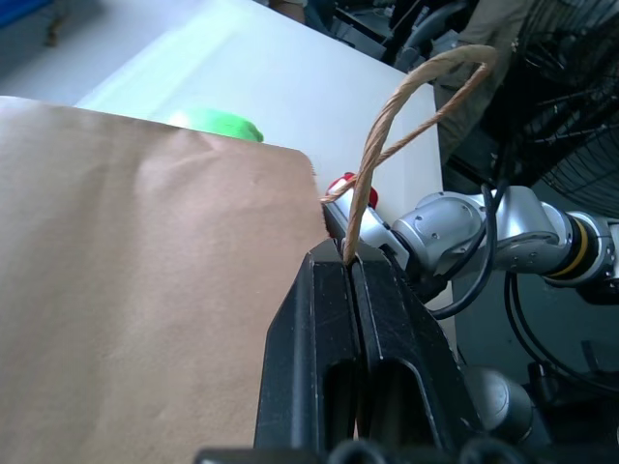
- Depth to the point at (224, 249), please.
- 15.0 cm.
- Depth to the point at (552, 232), please.
- 29.2 cm.
- Depth to the point at (160, 411), please.
- 11.3 cm.
- Depth to the point at (167, 288), please.
- 13.7 cm.
- Depth to the point at (203, 66), please.
- 43.2 cm.
- Depth to the point at (209, 381), please.
- 11.1 cm.
- what depth is the point at (360, 304) at
- 6.8 cm.
- Could you work out the distance between the point at (209, 381) and the point at (203, 66)?
- 40.8 cm.
